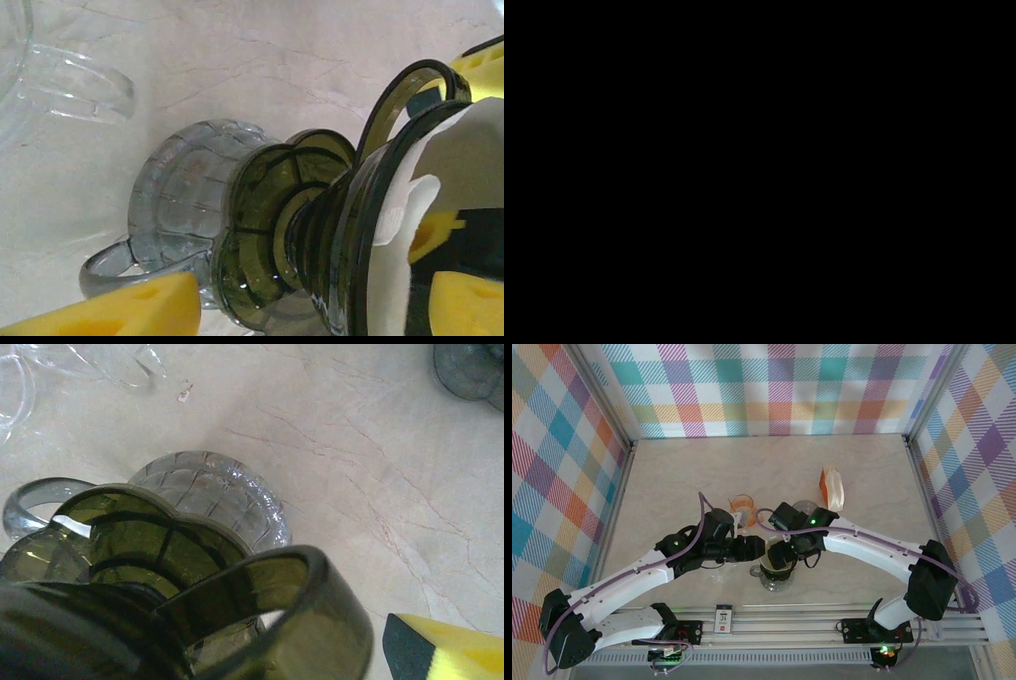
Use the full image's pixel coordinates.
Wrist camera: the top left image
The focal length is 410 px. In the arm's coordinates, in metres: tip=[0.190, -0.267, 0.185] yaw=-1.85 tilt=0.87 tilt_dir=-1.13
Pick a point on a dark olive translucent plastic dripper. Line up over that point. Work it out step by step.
Dark olive translucent plastic dripper: pixel (296, 243)
Where the gripper would land: (105, 223)
Offset right in the image ≈ 0.035 m
Offset up in the image ≈ 0.001 m
Image right, in the arm's axes = (cos(yaw), sin(yaw)) = (cos(-1.85), sin(-1.85)) = (-0.276, -0.961)
Image up, in the arm's axes = (-sin(yaw), cos(yaw)) = (0.961, -0.276)
Move = offset right × image right + offset up × image up = 0.035 × (-0.276, -0.961) + 0.001 × (0.961, -0.276) = (-0.009, -0.034) m
Goal = tip + move = (0.190, -0.267) + (-0.009, -0.034) = (0.181, -0.301) m
Distance to move = √((-0.009)² + (-0.034)²) = 0.035 m
Already lined up (within 0.02 m)? 0.035 ≥ 0.02, so no
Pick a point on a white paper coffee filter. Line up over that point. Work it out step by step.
White paper coffee filter: pixel (474, 162)
Where the gripper would land: (105, 223)
Offset right in the image ≈ 0.063 m
Offset up in the image ≈ 0.030 m
Image right, in the arm's axes = (cos(yaw), sin(yaw)) = (cos(-1.85), sin(-1.85)) = (-0.276, -0.961)
Image up, in the arm's axes = (-sin(yaw), cos(yaw)) = (0.961, -0.276)
Move = offset right × image right + offset up × image up = 0.063 × (-0.276, -0.961) + 0.030 × (0.961, -0.276) = (0.011, -0.069) m
Goal = tip + move = (0.190, -0.267) + (0.011, -0.069) = (0.201, -0.336) m
Distance to move = √(0.011² + (-0.069)²) = 0.070 m
Already lined up (within 0.02 m)? 0.070 ≥ 0.02, so no
